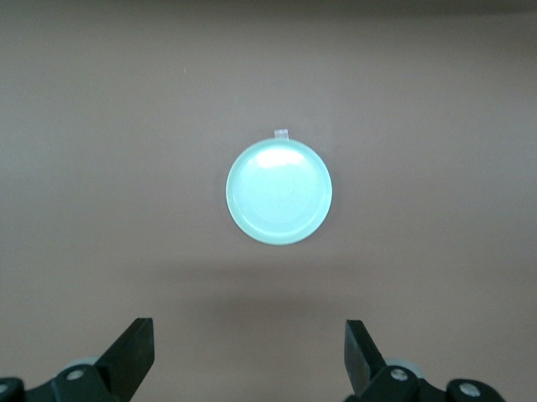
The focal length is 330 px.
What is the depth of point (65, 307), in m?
0.59
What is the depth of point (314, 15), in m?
0.57
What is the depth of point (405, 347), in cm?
59.6
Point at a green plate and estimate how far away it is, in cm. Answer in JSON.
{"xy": [278, 188], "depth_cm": 58.0}
